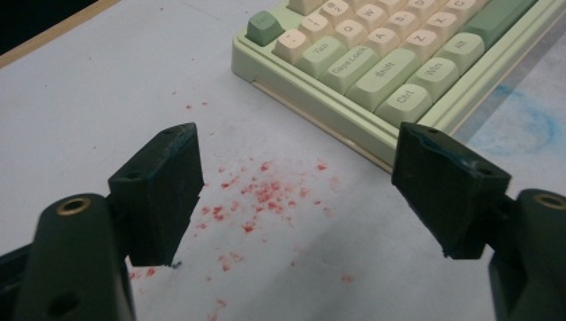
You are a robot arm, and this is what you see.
Seen from the camera, the spot at (327, 150) lies at a depth of 16 cm.
Of the spot at (186, 260) and the spot at (278, 86), the one farther from the camera is the spot at (278, 86).
A string stretched from the spot at (346, 147) to the spot at (278, 86) would measure 6 cm.
Of the spot at (418, 36) and the spot at (535, 178), the one nearer the lens is the spot at (535, 178).
From the spot at (186, 260) to the spot at (317, 147) it is 9 cm.
